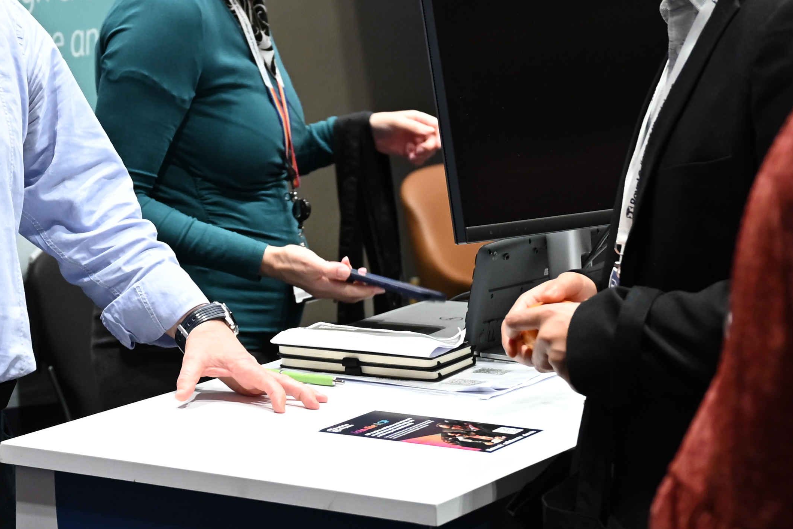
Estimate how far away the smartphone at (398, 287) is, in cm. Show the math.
Edges: (350, 272), (443, 300)
True span across the line of sight ≈ 12.3 cm
Apparent span = sqrt((443 - 350)^2 + (300 - 272)^2) = 97 px
Focal length ≈ 2700 px
Distance from the camera = focal length * true span / apparent span = 2700 * 12.3 / 97 = 342.4 cm
